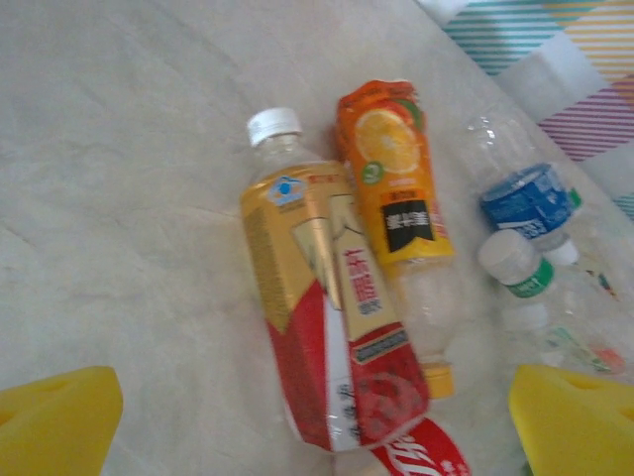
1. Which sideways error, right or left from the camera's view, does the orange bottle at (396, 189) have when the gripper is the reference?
right
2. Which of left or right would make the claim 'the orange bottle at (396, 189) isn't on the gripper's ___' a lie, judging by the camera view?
right
